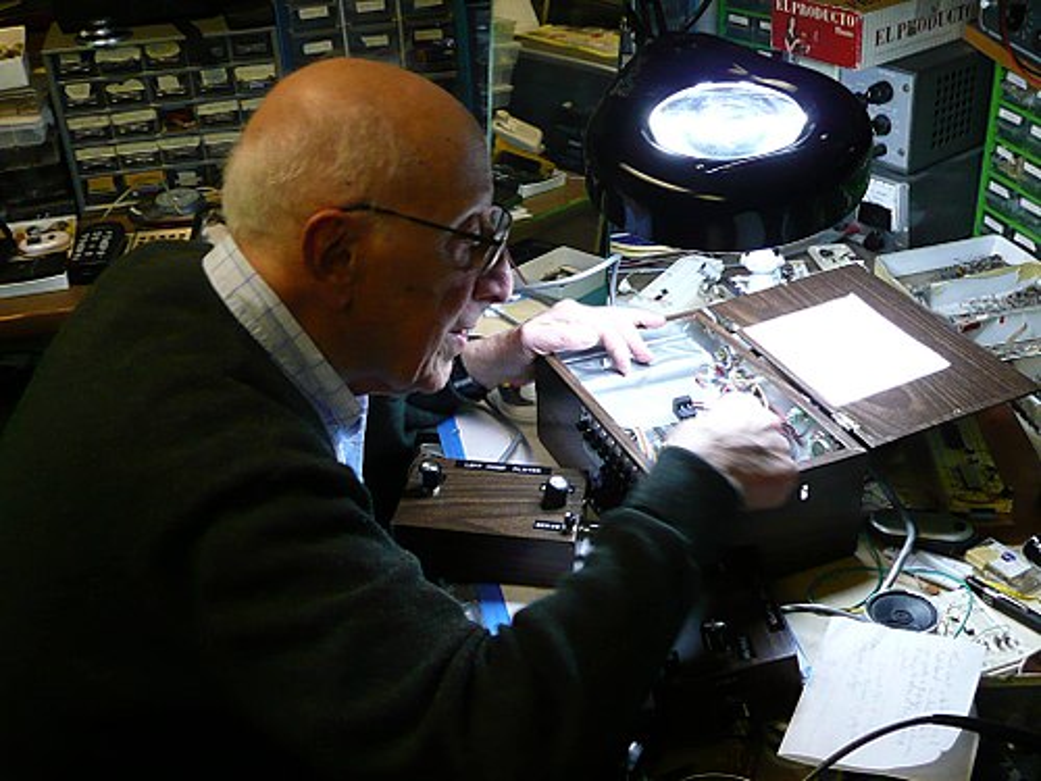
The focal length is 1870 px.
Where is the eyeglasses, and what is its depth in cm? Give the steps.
Pixel: (479, 242)
Endpoints: (338, 207), (504, 242)
Size in pixels = √((504 - 338)² + (242 - 207)²) = 170 px
Actual size ≈ 14.4 cm
Distance = focal length · actual size / size in pixels = 1870 · 14.4 / 170 = 158.4 cm
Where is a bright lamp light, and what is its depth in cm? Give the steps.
Pixel: (725, 146)
Endpoints: (586, 136), (869, 159)
Size in pixels = √((869 - 586)² + (159 - 136)²) = 284 px
Actual size ≈ 24.9 cm
Distance = focal length · actual size / size in pixels = 1870 · 24.9 / 284 = 164.0 cm
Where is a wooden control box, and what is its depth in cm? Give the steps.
Pixel: (490, 519)
Endpoints: (398, 513), (579, 525)
Size in pixels = √((579 - 398)² + (525 - 513)²) = 181 px
Actual size ≈ 17.6 cm
Distance = focal length · actual size / size in pixels = 1870 · 17.6 / 181 = 181.8 cm
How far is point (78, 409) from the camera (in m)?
1.493
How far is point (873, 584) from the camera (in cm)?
180.2
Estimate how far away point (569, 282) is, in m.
2.221
